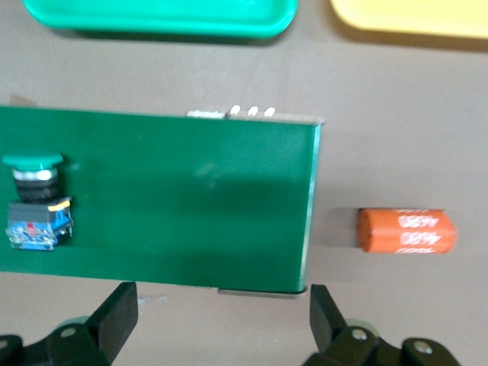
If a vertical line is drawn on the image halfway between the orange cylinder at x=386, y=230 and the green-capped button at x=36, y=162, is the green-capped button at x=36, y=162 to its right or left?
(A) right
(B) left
B
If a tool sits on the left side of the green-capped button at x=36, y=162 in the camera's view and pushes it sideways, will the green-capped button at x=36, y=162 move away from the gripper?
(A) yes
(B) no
B
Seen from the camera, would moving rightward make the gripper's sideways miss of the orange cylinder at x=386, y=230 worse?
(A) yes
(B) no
B
